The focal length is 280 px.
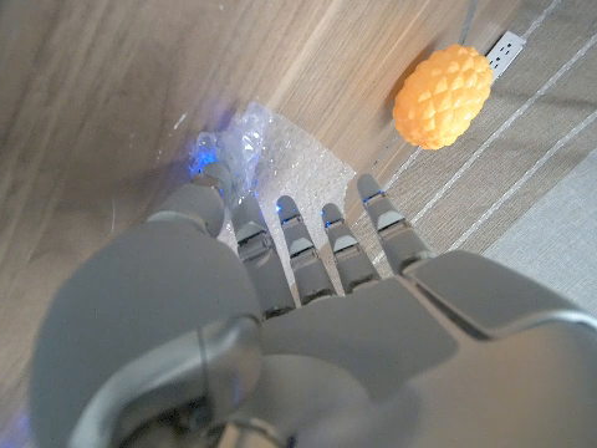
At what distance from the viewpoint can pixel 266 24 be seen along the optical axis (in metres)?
0.131

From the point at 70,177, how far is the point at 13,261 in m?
0.042

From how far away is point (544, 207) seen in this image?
2.124 feet

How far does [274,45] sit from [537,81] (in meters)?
0.789

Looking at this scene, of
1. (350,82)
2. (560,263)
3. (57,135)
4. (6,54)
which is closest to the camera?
(6,54)

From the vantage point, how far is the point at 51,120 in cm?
9.0

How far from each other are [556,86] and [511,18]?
20.3 centimetres

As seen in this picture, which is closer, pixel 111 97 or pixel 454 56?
pixel 111 97

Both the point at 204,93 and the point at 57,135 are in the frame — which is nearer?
the point at 57,135

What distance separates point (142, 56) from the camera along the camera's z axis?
9.9 centimetres

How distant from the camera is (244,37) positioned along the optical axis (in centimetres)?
12.7

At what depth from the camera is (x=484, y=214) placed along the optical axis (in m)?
0.683

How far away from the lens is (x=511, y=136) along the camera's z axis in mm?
669

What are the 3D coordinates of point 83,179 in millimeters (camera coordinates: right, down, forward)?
(-87, -16, 110)

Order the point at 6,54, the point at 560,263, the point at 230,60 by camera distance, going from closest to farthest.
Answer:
the point at 6,54, the point at 230,60, the point at 560,263

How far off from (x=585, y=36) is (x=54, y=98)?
0.951 metres

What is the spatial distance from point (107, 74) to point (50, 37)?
0.67 inches

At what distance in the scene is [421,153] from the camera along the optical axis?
73.0cm

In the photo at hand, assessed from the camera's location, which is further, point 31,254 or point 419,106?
point 419,106

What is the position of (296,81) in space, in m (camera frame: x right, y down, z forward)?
(-0.002, -0.082, 0.176)

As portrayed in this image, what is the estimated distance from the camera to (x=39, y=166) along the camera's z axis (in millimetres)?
95

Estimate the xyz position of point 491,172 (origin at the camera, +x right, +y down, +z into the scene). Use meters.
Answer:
(0.464, -0.113, 0.680)

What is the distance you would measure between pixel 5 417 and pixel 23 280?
0.118 meters
